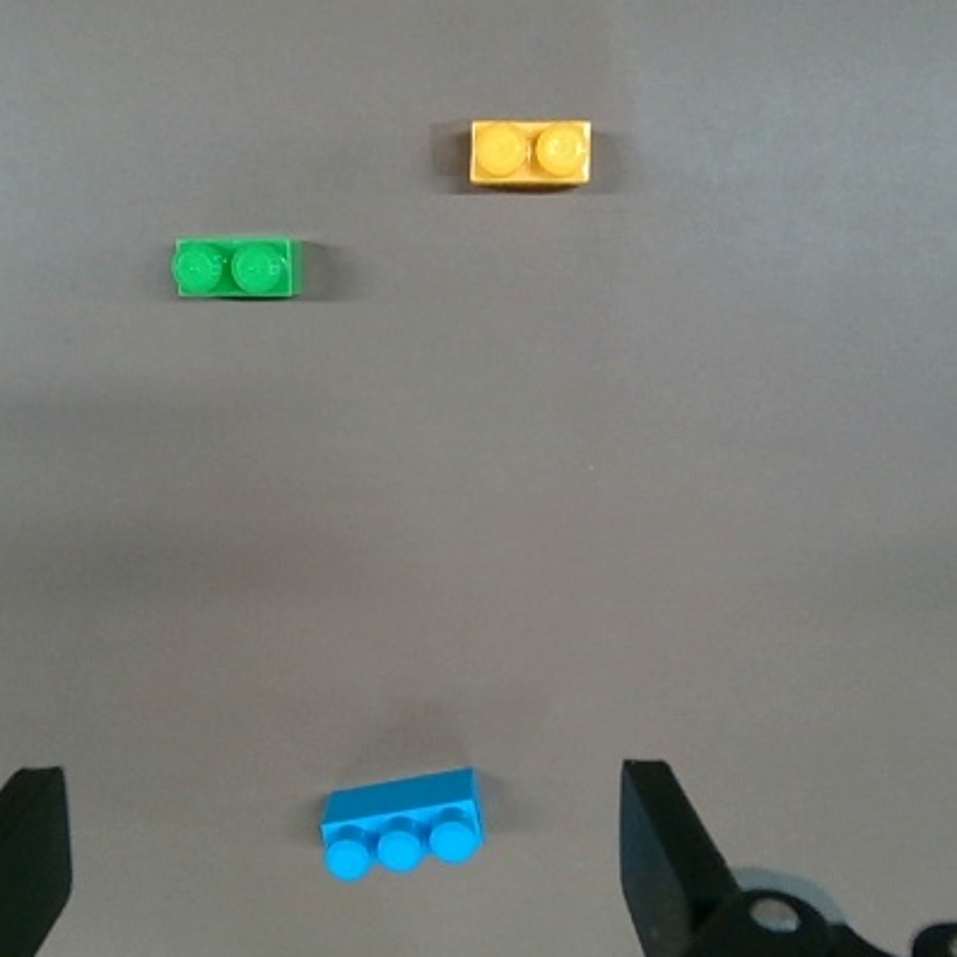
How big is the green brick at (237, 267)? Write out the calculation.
Actual size ~ 6.7 cm
Edges: (172, 267), (300, 267)
Apparent size = 300 - 172 = 128 px
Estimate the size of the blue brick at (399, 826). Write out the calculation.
Actual size ~ 9.6 cm
Edges: (324, 840), (483, 811)
Apparent size = sqrt((483 - 324)**2 + (840 - 811)**2) = 162 px
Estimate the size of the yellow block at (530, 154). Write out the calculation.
Actual size ~ 6.2 cm
Edges: (471, 154), (589, 154)
Apparent size = 589 - 471 = 118 px
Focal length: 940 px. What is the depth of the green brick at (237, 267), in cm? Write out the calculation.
Depth = focal length * actual size / apparent size = 940 * 6.7 / 128 = 49.2 cm
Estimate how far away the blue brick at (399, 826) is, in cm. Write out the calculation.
Depth = focal length * actual size / apparent size = 940 * 9.6 / 162 = 55.7 cm
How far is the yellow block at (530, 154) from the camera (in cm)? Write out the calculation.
Depth = focal length * actual size / apparent size = 940 * 6.2 / 118 = 49.4 cm
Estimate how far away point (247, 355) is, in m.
0.55
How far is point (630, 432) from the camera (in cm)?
54.8
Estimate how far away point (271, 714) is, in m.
0.59
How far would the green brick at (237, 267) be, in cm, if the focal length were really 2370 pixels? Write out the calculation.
Depth = focal length * actual size / apparent size = 2370 * 6.7 / 128 = 124.1 cm
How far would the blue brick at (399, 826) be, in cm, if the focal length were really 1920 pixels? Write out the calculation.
Depth = focal length * actual size / apparent size = 1920 * 9.6 / 162 = 113.8 cm
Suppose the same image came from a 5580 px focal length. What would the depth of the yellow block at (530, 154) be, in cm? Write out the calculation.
Depth = focal length * actual size / apparent size = 5580 * 6.2 / 118 = 293.2 cm
